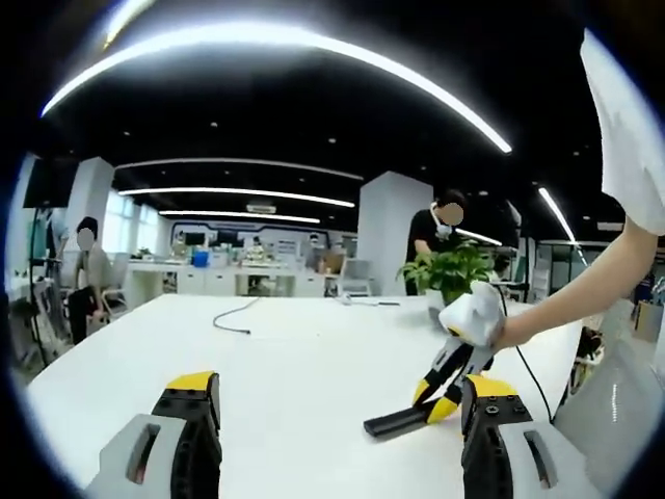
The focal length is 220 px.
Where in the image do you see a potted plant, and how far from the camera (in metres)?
(449, 276), 0.736 metres

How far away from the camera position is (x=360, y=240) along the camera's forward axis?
13.028 feet

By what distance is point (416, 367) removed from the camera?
436 millimetres

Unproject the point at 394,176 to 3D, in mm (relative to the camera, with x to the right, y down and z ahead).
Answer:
(813, -1518, 3296)

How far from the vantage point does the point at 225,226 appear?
458.3 centimetres

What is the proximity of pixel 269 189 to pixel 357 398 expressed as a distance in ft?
16.779

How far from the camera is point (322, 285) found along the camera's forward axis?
287.4 cm

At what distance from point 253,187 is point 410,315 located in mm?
4800

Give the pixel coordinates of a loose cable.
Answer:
(216, 318)

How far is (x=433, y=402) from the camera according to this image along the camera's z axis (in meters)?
0.267

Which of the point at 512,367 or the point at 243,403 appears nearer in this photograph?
the point at 243,403

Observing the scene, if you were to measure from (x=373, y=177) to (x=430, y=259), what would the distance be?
3332 millimetres

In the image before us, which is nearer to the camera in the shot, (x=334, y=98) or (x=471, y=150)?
(x=334, y=98)

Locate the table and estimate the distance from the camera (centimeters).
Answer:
(292, 364), 43.0 centimeters

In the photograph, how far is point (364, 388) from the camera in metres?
0.354

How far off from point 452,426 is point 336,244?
5.061 meters

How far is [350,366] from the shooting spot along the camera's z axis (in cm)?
44.1

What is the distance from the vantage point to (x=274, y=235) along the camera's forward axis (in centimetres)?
489.7

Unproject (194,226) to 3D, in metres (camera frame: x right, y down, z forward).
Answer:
(-3.626, -1.047, 4.354)

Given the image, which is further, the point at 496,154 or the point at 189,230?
the point at 189,230
